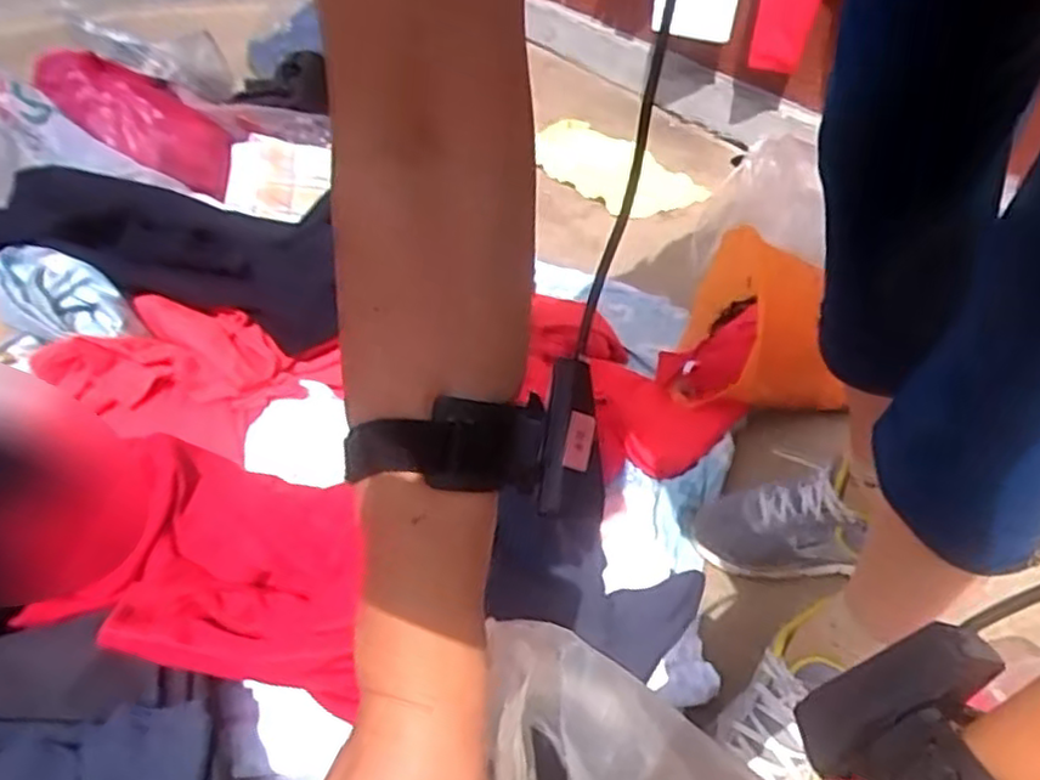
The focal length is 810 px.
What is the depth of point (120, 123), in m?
1.34
